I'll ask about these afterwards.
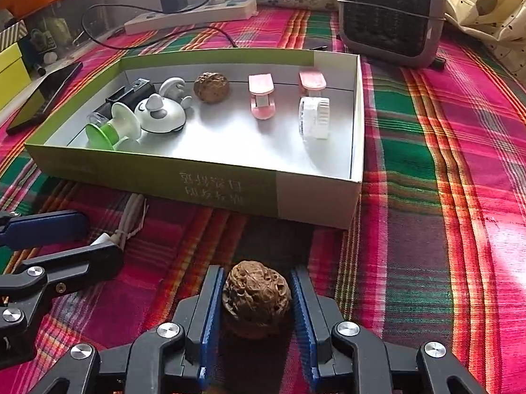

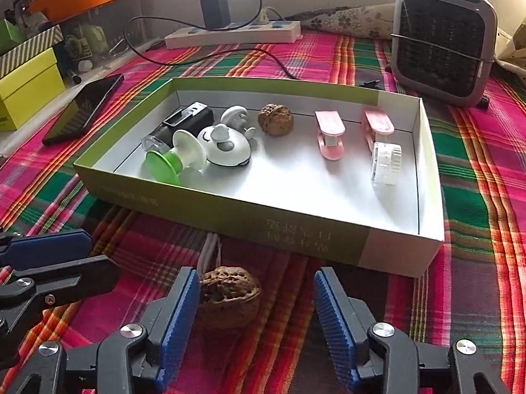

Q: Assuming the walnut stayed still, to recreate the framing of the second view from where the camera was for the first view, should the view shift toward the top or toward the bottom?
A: toward the bottom
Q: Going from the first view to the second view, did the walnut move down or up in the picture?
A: up
